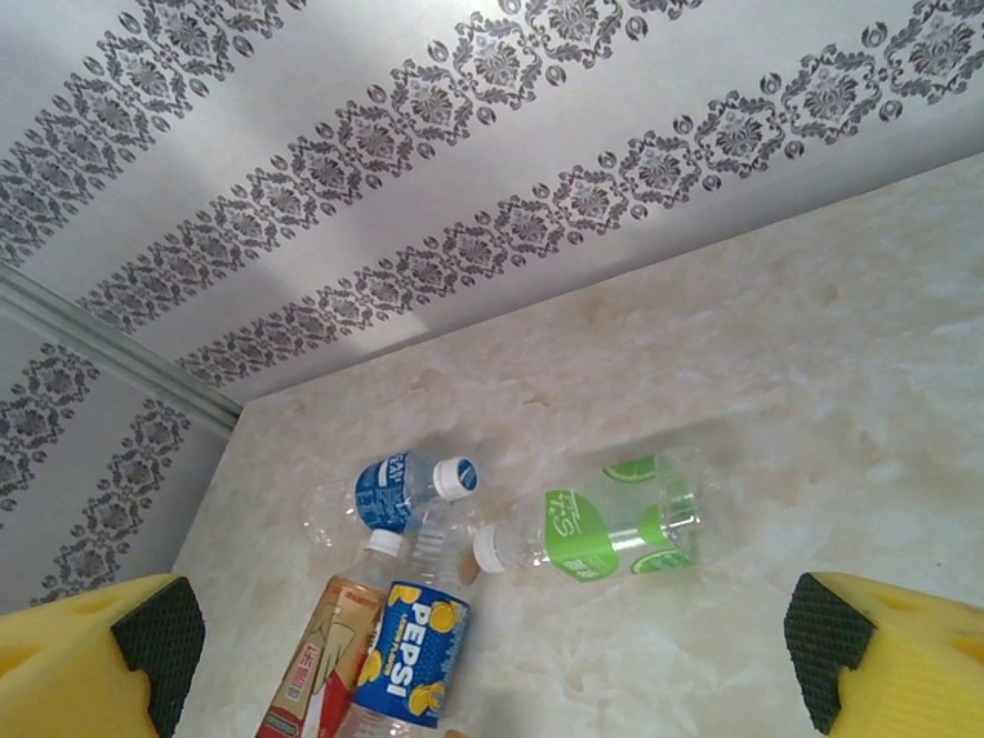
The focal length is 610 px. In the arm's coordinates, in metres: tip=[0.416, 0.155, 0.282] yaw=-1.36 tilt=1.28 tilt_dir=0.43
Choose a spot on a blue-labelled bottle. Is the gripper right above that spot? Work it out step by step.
Blue-labelled bottle: pixel (402, 483)
Going straight down, the gripper lands: below the image
Gap right in the image ~ -0.233 m
Gap up in the image ~ 0.220 m
Image right, in the arm's axes = (cos(yaw), sin(yaw)) = (cos(-1.36), sin(-1.36)) = (0.209, -0.978)
Image up, in the arm's axes = (-sin(yaw), cos(yaw)) = (0.978, 0.209)
Move = gap right * image right + gap up * image up = -0.233 * (0.209, -0.978) + 0.220 * (0.978, 0.209) = (0.166, 0.274) m
New position = tip + move = (0.416, 0.155) + (0.166, 0.274) = (0.582, 0.429) m
Length of the move = sqrt(0.166**2 + 0.274**2) = 0.320 m
Lined up (within 0.02 m)? 0.320 >= 0.02, so no
